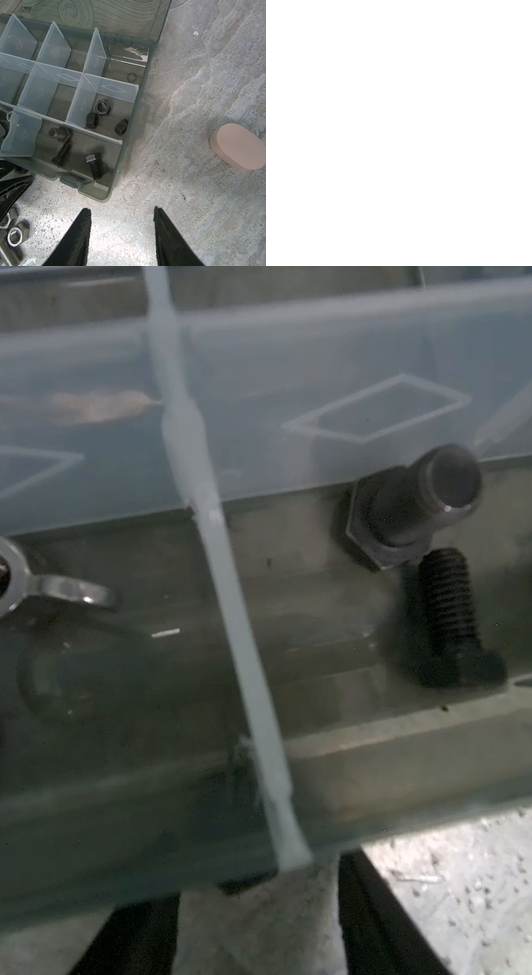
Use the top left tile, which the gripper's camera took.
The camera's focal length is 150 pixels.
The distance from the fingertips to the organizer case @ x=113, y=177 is 76 mm.
